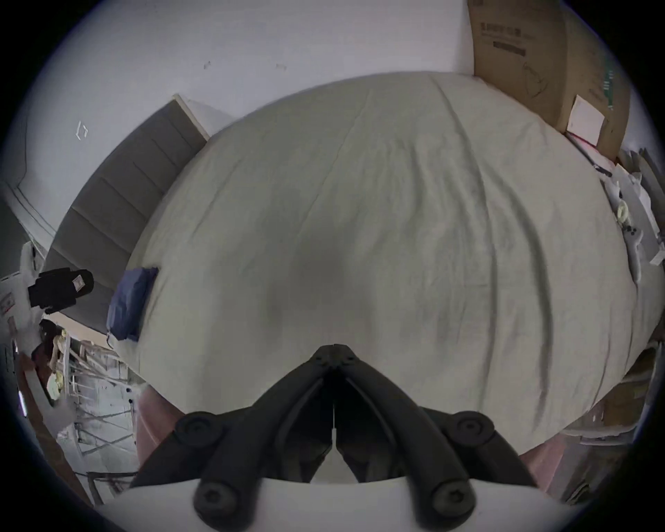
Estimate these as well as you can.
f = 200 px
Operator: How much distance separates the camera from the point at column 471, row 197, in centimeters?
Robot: 19.0 cm
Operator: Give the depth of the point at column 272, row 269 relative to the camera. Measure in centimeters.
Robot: 22.6 cm
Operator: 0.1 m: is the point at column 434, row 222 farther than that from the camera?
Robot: Yep
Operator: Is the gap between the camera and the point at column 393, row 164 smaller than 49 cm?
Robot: Yep
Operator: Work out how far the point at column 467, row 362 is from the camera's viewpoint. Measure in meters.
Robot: 0.126 m
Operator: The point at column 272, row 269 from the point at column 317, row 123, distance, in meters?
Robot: 0.391 m
